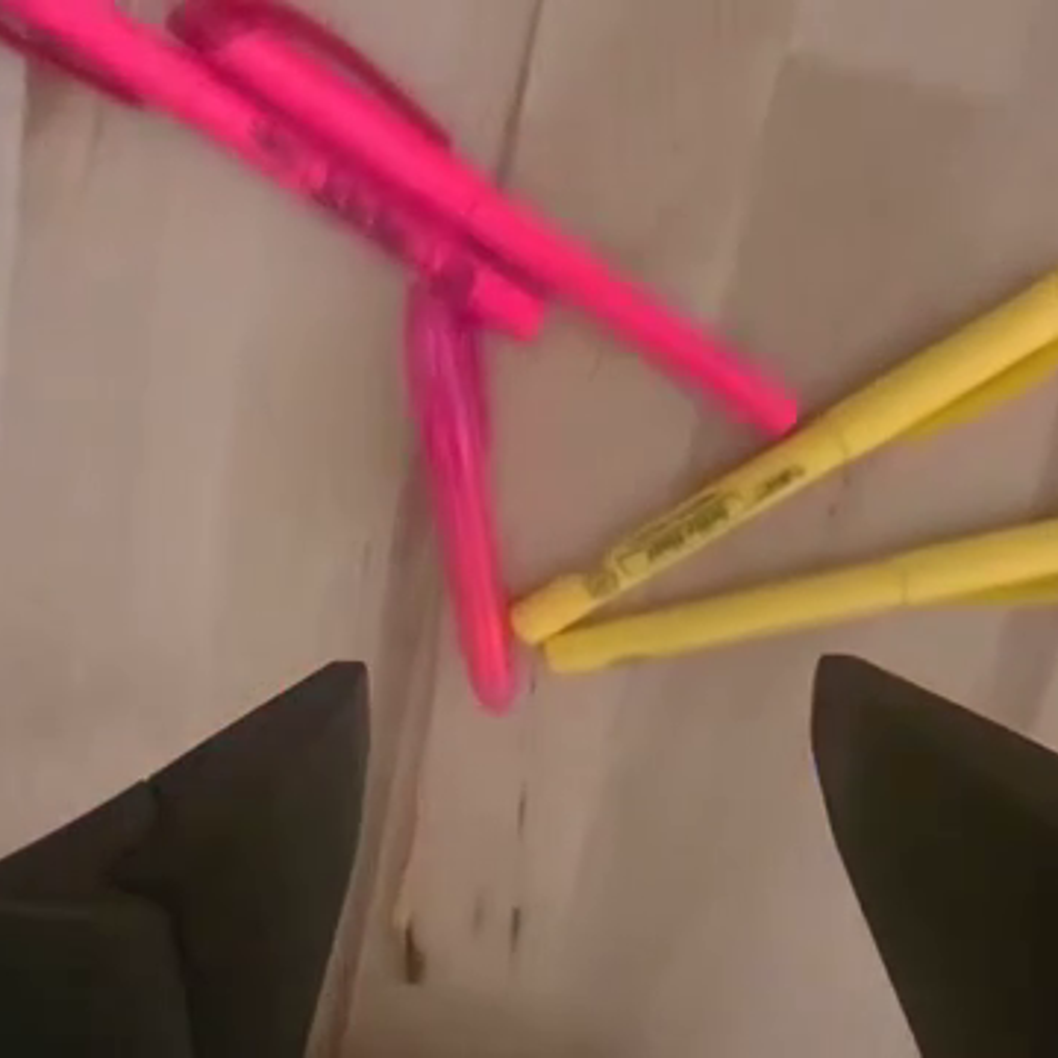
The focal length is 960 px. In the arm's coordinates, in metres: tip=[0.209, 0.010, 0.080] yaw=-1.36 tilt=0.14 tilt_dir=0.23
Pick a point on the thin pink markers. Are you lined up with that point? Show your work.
Thin pink markers: pixel (412, 192)
Going straight down, the gripper lands at: (558, 529)
Error right in the image ≈ -0.028 m
Error up in the image ≈ 0.065 m
Image right, in the arm's axes = (cos(yaw), sin(yaw)) = (cos(-1.36), sin(-1.36)) = (0.209, -0.978)
Image up, in the arm's axes = (-sin(yaw), cos(yaw)) = (0.978, 0.209)
Move = error right × image right + error up × image up = -0.028 × (0.209, -0.978) + 0.065 × (0.978, 0.209) = (0.058, 0.041) m
Goal = tip + move = (0.209, 0.010) + (0.058, 0.041) = (0.267, 0.051) m
Distance to move = √(0.058² + 0.041²) = 0.071 m
Lined up (within 0.02 m)? 0.071 ≥ 0.02, so no
